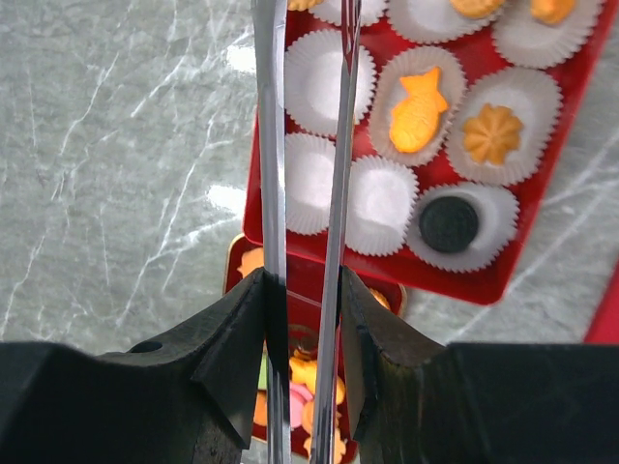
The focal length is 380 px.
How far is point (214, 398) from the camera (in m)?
0.071
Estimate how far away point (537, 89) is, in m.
0.255
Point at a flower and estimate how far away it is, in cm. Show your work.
Pixel: (491, 133)
Opposite edges: (471, 155), (512, 114)
Size in pixels = sqrt((512 - 471)^2 + (155 - 114)^2) = 58 px
Actual size ≈ 4.1 cm
Depth = focal length * actual size / size in pixels = 380 * 4.1 / 58 = 26.9 cm
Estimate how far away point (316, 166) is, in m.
0.319
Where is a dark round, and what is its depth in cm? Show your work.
Pixel: (450, 224)
Opposite edges: (419, 225), (479, 225)
Size in pixels = 479 - 419 = 60 px
Actual size ≈ 4.6 cm
Depth = focal length * actual size / size in pixels = 380 * 4.6 / 60 = 29.1 cm
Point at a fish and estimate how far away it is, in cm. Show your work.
Pixel: (418, 109)
Opposite edges: (407, 152), (430, 70)
Size in pixels = sqrt((430 - 407)^2 + (152 - 70)^2) = 85 px
Actual size ≈ 6.0 cm
Depth = focal length * actual size / size in pixels = 380 * 6.0 / 85 = 26.8 cm
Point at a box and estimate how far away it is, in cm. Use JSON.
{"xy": [464, 287], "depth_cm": 28.0}
